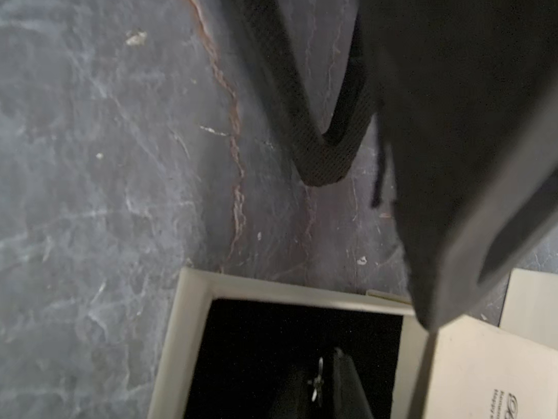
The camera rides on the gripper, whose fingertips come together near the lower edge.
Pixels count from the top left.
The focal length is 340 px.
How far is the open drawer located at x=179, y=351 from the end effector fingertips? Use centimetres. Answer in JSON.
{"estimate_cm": 4}
